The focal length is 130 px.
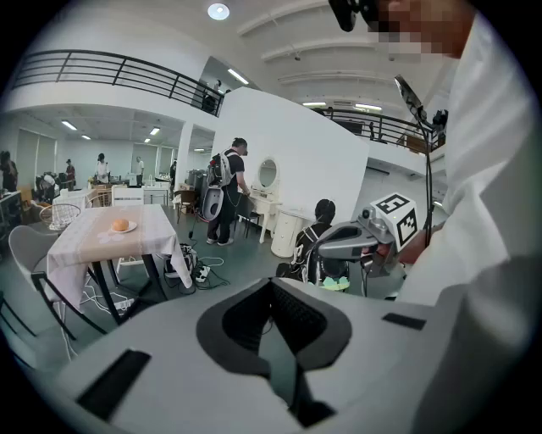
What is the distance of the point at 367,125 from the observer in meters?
2.703

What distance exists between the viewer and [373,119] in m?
2.619

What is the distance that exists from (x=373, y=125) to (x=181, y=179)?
227.30 inches

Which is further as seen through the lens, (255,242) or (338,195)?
(255,242)

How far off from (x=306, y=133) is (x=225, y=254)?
8.231ft

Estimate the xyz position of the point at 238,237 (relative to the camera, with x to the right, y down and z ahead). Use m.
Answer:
(-0.601, 0.382, 2.312)

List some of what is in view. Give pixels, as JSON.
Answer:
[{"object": "food", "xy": [121, 225]}]

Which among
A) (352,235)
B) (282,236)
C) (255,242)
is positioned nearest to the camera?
(352,235)

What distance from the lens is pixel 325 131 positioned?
192.0cm

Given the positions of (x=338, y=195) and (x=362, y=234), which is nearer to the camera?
(x=362, y=234)

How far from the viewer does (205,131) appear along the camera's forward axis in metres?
3.461

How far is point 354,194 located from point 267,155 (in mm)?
1868

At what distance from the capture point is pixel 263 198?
2.446 metres

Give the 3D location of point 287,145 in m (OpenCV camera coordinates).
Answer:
(0.329, -1.422, 2.324)

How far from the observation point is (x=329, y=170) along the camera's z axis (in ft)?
6.598

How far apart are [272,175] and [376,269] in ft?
8.324

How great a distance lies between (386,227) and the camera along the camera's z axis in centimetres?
16.6

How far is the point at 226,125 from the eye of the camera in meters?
3.093
